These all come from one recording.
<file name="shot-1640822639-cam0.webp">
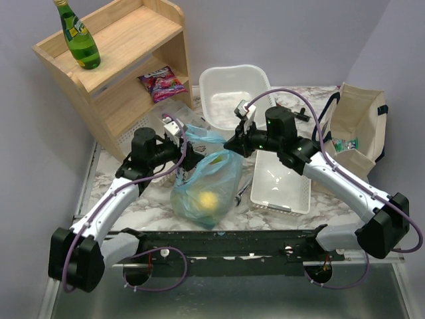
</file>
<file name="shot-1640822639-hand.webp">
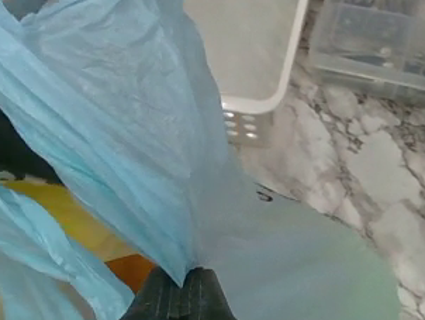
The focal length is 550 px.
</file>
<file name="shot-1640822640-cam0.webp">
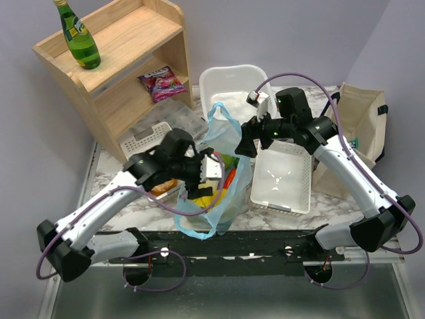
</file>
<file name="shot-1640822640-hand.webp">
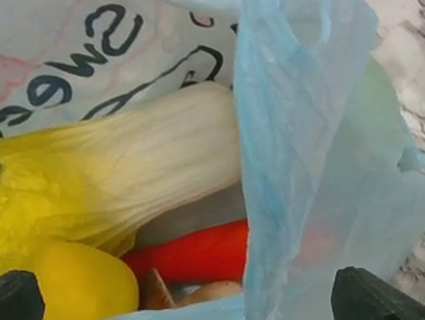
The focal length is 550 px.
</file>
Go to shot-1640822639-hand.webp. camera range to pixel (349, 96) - 17.2 inches
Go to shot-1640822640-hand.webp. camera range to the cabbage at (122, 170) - 14.2 inches
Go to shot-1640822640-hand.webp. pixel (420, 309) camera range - 4.2 inches
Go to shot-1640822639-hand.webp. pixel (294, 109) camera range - 17.2 inches
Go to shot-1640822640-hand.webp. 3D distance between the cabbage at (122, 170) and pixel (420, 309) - 10.8 inches
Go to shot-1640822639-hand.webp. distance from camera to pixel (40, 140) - 5.2 inches
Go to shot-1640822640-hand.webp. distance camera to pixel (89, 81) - 12.6 inches
